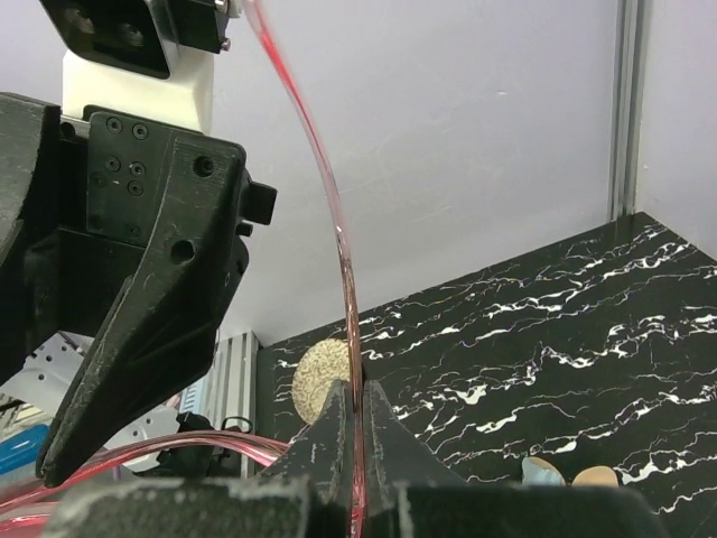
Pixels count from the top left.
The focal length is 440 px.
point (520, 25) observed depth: 61.8 cm.
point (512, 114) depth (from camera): 70.8 cm.
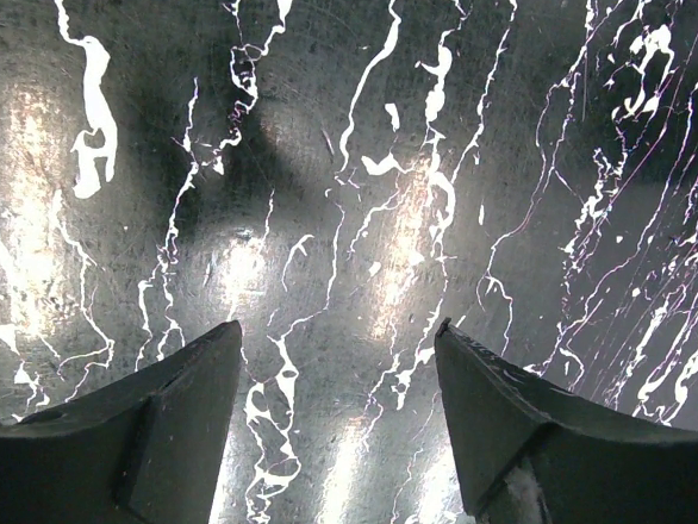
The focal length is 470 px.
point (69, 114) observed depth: 15.2 cm.
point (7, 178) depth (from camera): 15.2 cm.
